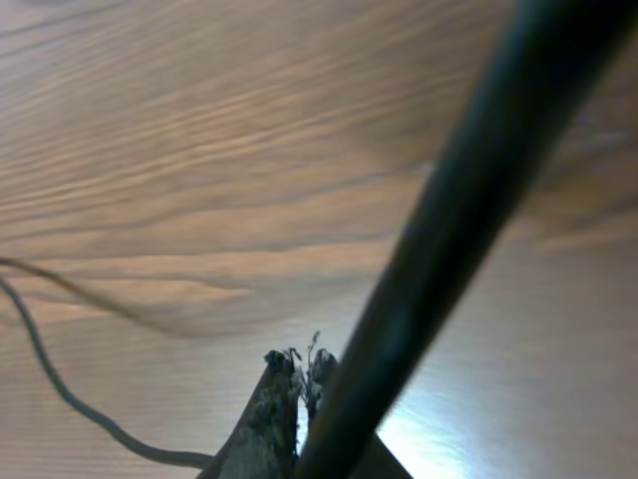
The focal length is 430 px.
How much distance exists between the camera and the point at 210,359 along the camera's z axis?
0.795 feet

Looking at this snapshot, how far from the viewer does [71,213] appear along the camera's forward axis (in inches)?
10.96

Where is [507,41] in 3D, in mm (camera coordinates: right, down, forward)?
(87, -92, 204)

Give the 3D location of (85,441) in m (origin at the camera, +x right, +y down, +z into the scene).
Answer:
(-0.150, 0.129, 0.267)

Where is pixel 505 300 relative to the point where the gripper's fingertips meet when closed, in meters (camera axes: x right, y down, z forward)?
(0.090, -0.007, 0.104)

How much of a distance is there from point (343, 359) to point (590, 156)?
0.477 feet

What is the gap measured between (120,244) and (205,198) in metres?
0.07

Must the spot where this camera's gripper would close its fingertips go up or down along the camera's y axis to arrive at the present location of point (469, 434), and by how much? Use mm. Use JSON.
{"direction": "down", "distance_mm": 55}

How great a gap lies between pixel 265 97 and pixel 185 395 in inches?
6.96

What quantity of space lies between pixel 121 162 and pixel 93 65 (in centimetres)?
7.3

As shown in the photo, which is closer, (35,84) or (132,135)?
(132,135)

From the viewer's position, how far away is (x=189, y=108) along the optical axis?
254 millimetres

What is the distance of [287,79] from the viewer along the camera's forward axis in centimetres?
23.6

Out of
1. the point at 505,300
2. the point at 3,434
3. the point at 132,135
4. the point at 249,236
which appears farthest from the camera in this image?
the point at 3,434

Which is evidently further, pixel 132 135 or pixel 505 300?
pixel 132 135

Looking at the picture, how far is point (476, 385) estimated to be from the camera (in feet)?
0.66

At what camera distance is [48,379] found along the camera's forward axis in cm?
27.8

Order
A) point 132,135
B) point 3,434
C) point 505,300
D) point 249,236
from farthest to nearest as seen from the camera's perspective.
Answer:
point 3,434 → point 132,135 → point 249,236 → point 505,300

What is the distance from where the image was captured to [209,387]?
24.2 cm

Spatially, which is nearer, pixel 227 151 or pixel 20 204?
pixel 227 151

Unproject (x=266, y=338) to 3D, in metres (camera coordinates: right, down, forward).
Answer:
(-0.029, 0.054, 0.233)

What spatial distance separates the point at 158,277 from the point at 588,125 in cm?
23.4

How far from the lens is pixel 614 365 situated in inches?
7.33

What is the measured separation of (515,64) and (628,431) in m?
0.17

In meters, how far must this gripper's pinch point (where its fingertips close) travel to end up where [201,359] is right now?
0.17

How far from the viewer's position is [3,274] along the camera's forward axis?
0.29 meters

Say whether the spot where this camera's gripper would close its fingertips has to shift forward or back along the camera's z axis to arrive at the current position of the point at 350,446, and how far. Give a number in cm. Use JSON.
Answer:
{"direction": "back", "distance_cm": 3.7}
